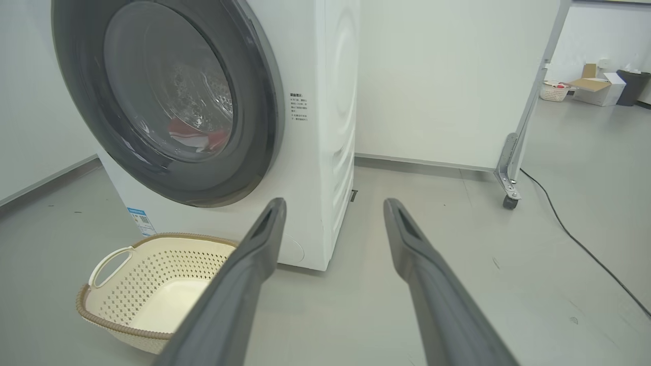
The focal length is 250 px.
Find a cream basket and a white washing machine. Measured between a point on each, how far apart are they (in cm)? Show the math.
Cream basket: pixel (139, 304), depth ≈ 52.7 cm
White washing machine: pixel (211, 83), depth ≈ 46.5 cm
Difference across the image ≈ 48.6 cm
Depth difference = 52.7 − 46.5 = 6.2 cm
Total distance = √(difference across the image² + depth difference²) = √(48.6² + 6.2²) = 49.0 cm
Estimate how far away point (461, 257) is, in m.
0.671
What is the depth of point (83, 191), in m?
0.960
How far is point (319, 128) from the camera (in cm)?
40.9
